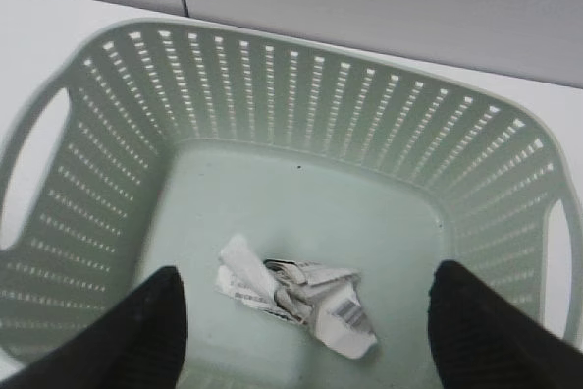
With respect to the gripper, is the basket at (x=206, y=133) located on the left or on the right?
My answer: left.

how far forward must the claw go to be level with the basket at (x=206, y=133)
Roughly 148mm.

